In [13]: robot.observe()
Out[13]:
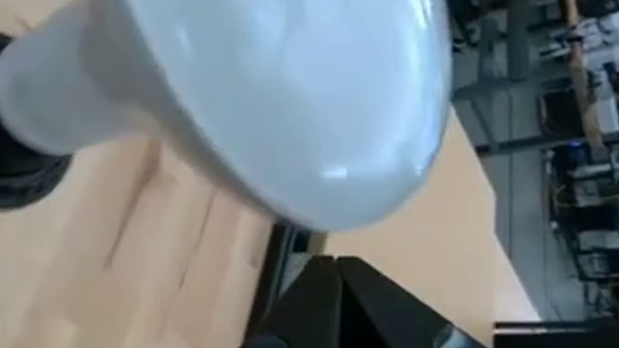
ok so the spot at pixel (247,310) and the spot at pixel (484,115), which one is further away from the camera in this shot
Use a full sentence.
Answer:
Comparing the spot at pixel (247,310) with the spot at pixel (484,115), the object at greater depth is the spot at pixel (484,115).
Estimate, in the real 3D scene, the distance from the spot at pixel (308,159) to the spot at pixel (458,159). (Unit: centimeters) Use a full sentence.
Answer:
The segment joining the spot at pixel (308,159) and the spot at pixel (458,159) has a length of 111.6 cm.
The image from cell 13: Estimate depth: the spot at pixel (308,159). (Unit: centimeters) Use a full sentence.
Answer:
From the lens, the spot at pixel (308,159) is about 9.4 cm away.
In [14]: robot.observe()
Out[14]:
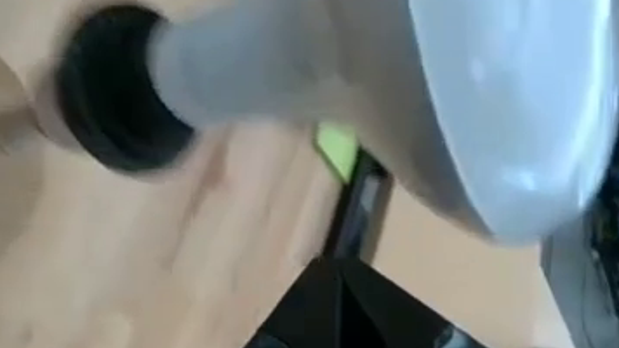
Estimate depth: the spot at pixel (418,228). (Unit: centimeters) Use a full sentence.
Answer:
The depth of the spot at pixel (418,228) is 75.3 cm.
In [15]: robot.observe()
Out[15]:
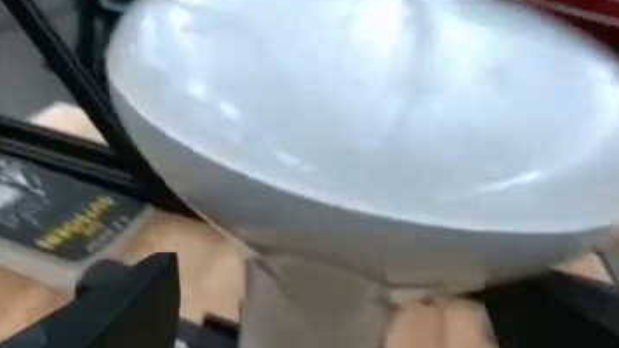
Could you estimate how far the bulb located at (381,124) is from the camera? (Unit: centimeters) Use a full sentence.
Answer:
The distance between the lens and the bulb located at (381,124) is 8.5 cm.
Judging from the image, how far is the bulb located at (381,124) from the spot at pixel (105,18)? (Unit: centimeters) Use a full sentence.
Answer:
A string stretched from the bulb located at (381,124) to the spot at pixel (105,18) would measure 260.9 cm.
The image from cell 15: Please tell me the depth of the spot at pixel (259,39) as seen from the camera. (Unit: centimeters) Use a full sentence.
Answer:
Along the camera's viewing axis, the spot at pixel (259,39) is 9.5 cm out.
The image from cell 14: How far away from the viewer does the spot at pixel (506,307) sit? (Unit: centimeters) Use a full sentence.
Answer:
Seen from the camera, the spot at pixel (506,307) lies at a depth of 106.5 cm.
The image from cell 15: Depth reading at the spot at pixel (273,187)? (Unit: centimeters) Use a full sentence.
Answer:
The camera is separated from the spot at pixel (273,187) by 7.6 cm.
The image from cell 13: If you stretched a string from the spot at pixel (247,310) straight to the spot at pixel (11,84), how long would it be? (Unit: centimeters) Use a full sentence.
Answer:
The real-world distance between the spot at pixel (247,310) and the spot at pixel (11,84) is approximately 43.1 cm.
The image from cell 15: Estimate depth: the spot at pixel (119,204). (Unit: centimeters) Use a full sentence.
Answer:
In camera coordinates, the spot at pixel (119,204) has a depth of 56.6 cm.
